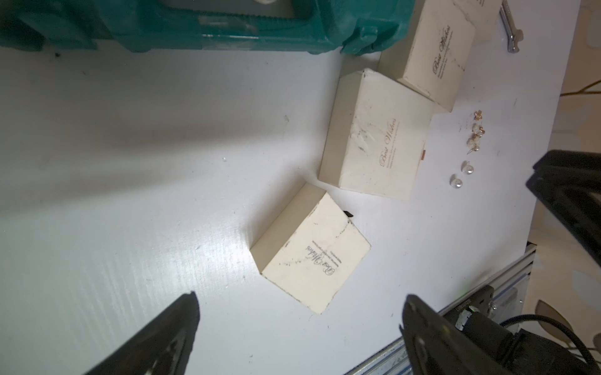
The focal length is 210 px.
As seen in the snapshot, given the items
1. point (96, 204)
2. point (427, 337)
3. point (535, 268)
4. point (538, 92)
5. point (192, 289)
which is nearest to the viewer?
point (427, 337)

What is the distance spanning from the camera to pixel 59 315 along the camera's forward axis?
5.28 inches

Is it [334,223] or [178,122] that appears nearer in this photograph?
[178,122]

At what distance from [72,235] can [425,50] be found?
0.289 m

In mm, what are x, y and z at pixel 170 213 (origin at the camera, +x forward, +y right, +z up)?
(150, -92, -18)

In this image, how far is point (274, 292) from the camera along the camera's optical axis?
20.3cm

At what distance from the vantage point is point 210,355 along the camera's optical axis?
18.6 cm

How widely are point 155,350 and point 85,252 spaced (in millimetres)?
111

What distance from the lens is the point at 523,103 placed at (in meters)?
0.341

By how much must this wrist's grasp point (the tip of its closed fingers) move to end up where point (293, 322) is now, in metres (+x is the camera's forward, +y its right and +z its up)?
(0.125, -0.007, -0.084)

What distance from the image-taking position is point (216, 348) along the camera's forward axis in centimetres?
18.8

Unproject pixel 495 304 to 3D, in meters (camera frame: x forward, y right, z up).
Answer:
(0.447, 0.418, -0.238)

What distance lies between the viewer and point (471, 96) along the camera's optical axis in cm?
27.8

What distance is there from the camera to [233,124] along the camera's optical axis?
0.516 feet

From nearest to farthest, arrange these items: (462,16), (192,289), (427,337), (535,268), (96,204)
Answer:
(427,337) → (96,204) → (192,289) → (462,16) → (535,268)

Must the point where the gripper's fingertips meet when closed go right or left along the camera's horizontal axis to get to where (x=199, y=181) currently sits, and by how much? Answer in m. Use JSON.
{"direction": "left", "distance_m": 0.074}

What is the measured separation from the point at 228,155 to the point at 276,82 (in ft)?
0.215

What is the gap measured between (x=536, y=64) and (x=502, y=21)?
12.8cm

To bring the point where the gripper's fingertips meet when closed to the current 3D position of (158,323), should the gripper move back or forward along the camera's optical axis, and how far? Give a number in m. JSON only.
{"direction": "back", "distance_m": 0.021}

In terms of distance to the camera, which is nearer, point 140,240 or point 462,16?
point 140,240

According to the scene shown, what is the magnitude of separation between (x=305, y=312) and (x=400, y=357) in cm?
21.6

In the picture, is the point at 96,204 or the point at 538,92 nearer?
the point at 96,204

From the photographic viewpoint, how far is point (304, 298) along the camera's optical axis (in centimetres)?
17.4

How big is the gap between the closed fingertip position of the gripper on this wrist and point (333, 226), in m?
0.086

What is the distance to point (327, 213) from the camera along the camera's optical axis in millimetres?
169

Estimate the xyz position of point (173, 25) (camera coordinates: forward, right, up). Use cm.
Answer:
(10.2, -6.1, 7.3)

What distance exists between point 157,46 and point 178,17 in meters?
0.018
